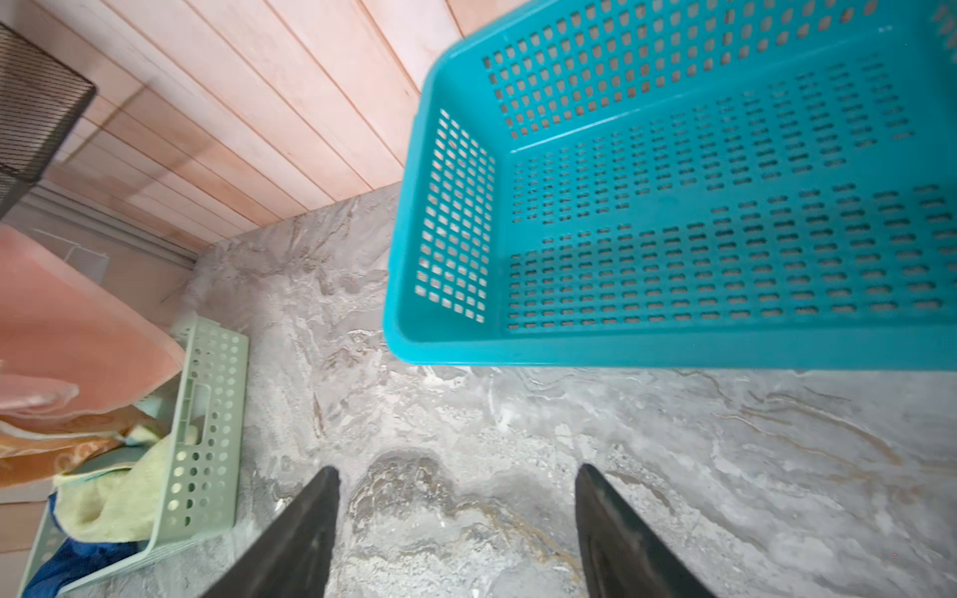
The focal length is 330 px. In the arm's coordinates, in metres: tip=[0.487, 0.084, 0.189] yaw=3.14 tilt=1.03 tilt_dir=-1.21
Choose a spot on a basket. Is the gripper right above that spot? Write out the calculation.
Basket: at (679, 190)
Going straight down, the gripper lands at: (582, 474)
Error right in the image ≈ 0.106 m
Error up in the image ≈ 0.180 m
Image right, in the arm's axes = (cos(yaw), sin(yaw)) = (cos(3.14), sin(3.14)) = (-1.000, 0.002)
Image up, in the arm's axes = (-sin(yaw), cos(yaw)) = (-0.002, -1.000)
Move = error right × image right + error up × image up = 0.106 × (-1.000, 0.002) + 0.180 × (-0.002, -1.000) = (-0.106, -0.180) m
New position = tip + move = (0.487, 0.084) + (-0.106, -0.180) = (0.381, -0.096) m
Distance to move = √((-0.106)² + (-0.180)²) = 0.209 m
Lined up (within 0.02 m)? 0.209 ≥ 0.02, so no
